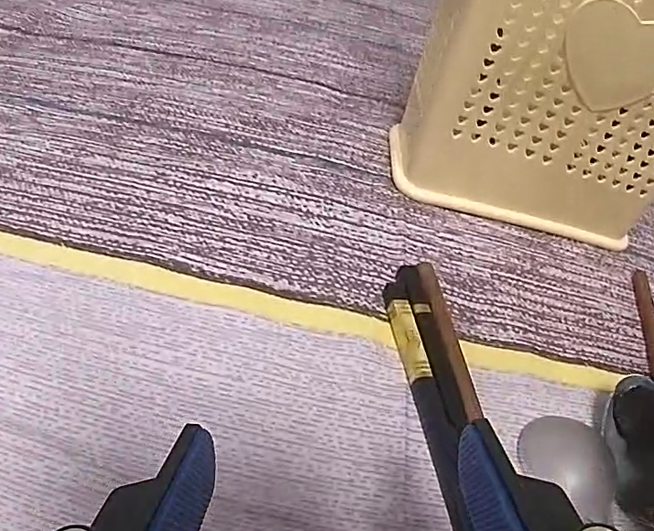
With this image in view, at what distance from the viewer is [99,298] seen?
17.7cm

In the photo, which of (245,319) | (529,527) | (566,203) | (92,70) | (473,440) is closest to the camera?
(529,527)

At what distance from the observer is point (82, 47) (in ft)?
0.954

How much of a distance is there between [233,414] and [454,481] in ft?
0.225

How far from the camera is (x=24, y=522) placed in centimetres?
12.1

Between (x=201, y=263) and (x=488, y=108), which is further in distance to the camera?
(x=488, y=108)

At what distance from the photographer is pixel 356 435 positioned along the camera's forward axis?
16.4 centimetres

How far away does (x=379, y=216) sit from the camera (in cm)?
23.7

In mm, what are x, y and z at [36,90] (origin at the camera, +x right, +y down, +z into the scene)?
(-148, -91, 250)

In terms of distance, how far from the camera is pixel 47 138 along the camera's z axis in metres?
0.226

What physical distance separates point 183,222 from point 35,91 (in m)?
0.127

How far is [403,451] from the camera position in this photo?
0.164 meters

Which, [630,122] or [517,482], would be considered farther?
[630,122]

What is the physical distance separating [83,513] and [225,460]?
0.043m

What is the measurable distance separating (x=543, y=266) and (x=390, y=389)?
0.107 metres

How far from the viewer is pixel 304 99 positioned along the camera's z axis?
0.293m

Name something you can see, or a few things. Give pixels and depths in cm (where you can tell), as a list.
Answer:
- yellow band (61, 255)
- cream perforated utensil holder (584, 70): 19.8 cm
- brown chopstick (451, 341): 19.2 cm

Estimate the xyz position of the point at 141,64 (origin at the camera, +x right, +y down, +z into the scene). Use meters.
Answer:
(-0.103, -0.113, 0.289)
